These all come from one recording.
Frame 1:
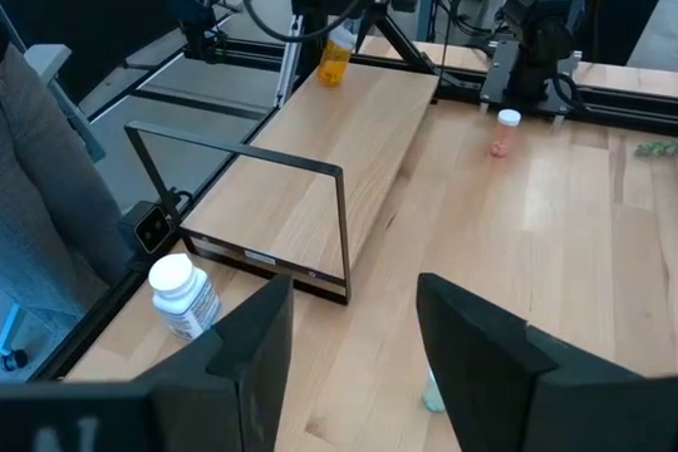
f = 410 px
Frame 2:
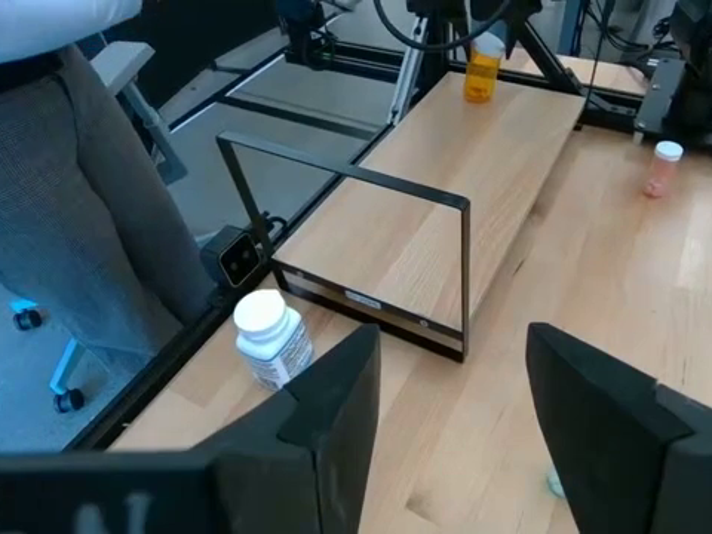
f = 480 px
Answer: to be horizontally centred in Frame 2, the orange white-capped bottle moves left.
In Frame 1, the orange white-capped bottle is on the right.
